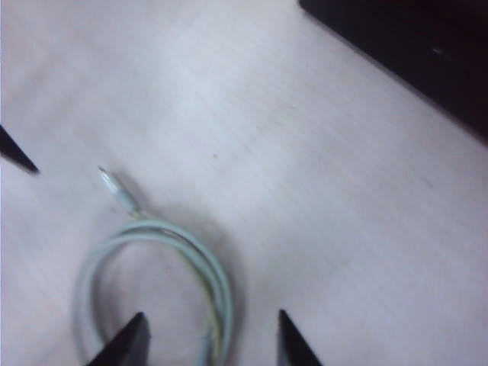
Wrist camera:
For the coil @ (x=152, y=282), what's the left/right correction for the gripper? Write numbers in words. left: four centimetres
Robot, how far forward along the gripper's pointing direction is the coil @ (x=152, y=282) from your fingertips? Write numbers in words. six centimetres
